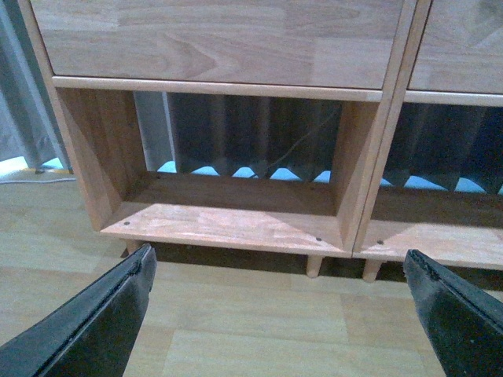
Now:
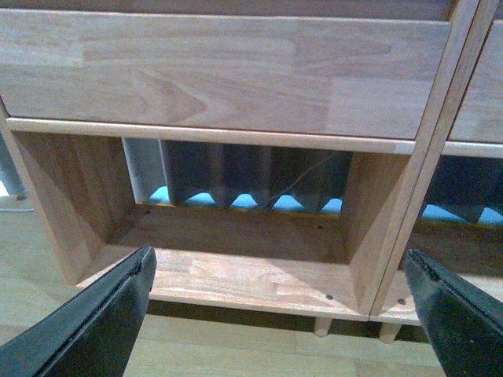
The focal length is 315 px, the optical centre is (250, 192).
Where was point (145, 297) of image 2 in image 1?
on the gripper
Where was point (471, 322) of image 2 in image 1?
on the gripper
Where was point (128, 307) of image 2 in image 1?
on the gripper
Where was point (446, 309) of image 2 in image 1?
on the gripper
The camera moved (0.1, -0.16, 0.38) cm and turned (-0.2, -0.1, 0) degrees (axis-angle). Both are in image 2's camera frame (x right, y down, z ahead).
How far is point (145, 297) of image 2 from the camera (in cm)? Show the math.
Match in image 1: it moves with the camera, so can't triangulate
Depth ≈ 9.4 cm
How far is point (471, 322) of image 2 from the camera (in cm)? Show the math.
Match in image 1: it moves with the camera, so can't triangulate
Depth ≈ 7.5 cm
